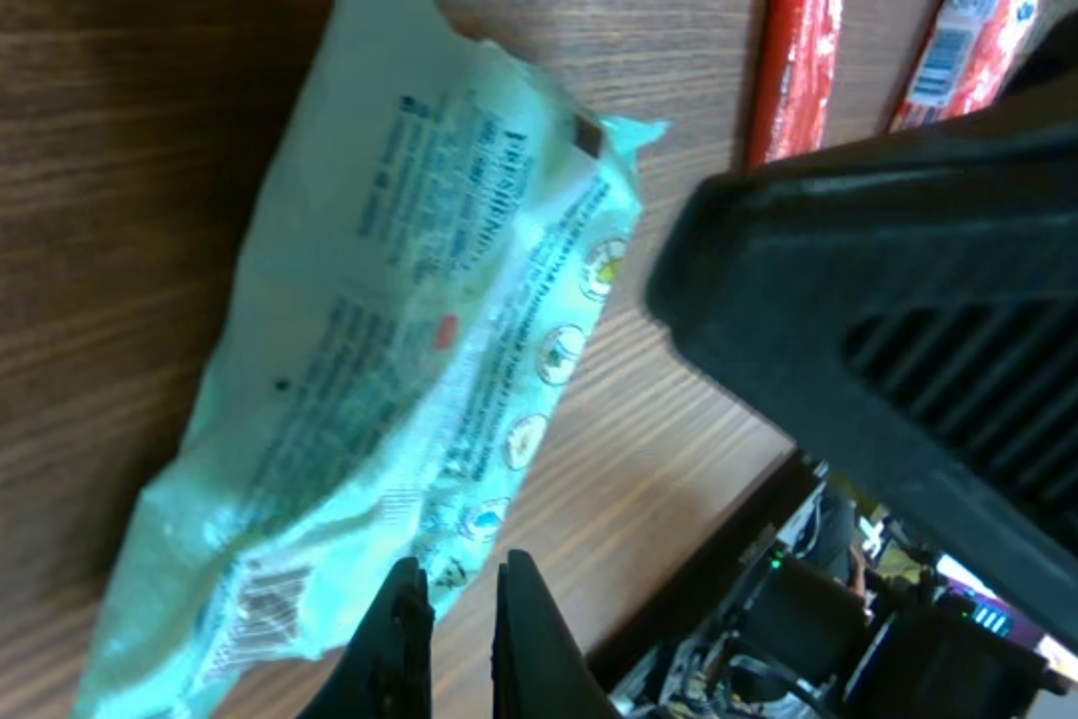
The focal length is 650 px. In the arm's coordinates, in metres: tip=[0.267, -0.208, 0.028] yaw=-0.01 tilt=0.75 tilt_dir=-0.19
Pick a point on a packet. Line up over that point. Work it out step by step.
Packet: pixel (448, 210)
Spot straight below the gripper: (386, 524)
Error right in the image ≈ 0.015 m
Error up in the image ≈ 0.049 m
Image right, in the arm's axes = (cos(yaw), sin(yaw)) = (cos(-0.01), sin(-0.01)) = (1.000, -0.010)
Image up, in the arm's axes = (-sin(yaw), cos(yaw)) = (0.010, 1.000)
Move = error right · image right + error up · image up = 0.015 · (1.000, -0.010) + 0.049 · (0.010, 1.000) = (0.015, 0.049) m
Goal = tip + move = (0.267, -0.208) + (0.015, 0.049) = (0.282, -0.159) m
Length of the move = √(0.015² + 0.049²) = 0.051 m
Lined up to begin with (within 0.02 m)? 0.051 ≥ 0.02, so no
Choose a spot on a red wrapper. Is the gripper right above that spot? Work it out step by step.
Red wrapper: pixel (779, 78)
Spot straight below the gripper: (386, 524)
Error right in the image ≈ 0.157 m
Error up in the image ≈ 0.049 m
Image right, in the arm's axes = (cos(yaw), sin(yaw)) = (cos(-0.01), sin(-0.01)) = (1.000, -0.010)
Image up, in the arm's axes = (-sin(yaw), cos(yaw)) = (0.010, 1.000)
Move = error right · image right + error up · image up = 0.157 · (1.000, -0.010) + 0.049 · (0.010, 1.000) = (0.157, 0.047) m
Goal = tip + move = (0.267, -0.208) + (0.157, 0.047) = (0.424, -0.161) m
Length of the move = √(0.157² + 0.047²) = 0.164 m
Lined up (within 0.02 m)? 0.164 ≥ 0.02, so no
